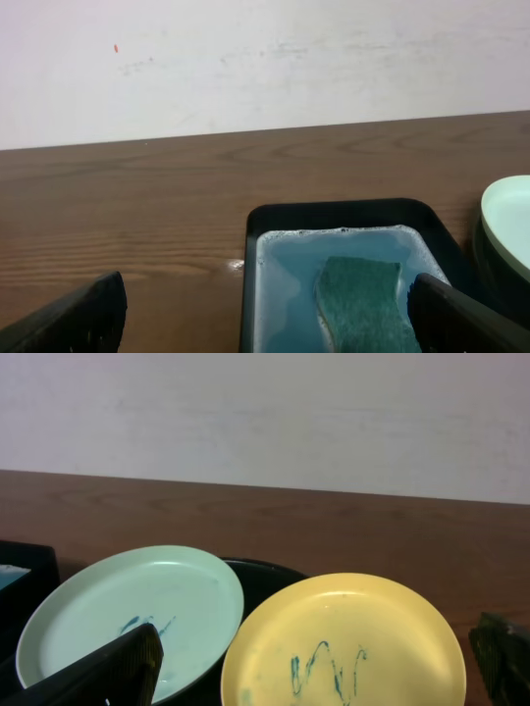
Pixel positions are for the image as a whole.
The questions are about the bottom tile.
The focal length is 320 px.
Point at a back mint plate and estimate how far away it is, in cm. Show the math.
Position in the image: (134, 609)
Opposite edges: (37, 608), (235, 632)
Span in the image = sqrt((235 - 37)^2 + (632 - 608)^2) = 199 px
Real span: about 17.9 cm
Distance = focal length * real span / span in the image = 320 * 17.9 / 199 = 28.8 cm
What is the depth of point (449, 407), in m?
0.523
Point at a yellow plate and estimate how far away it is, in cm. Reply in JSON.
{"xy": [340, 637], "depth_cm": 29.1}
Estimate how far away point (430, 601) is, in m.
0.353
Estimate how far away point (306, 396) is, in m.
0.534
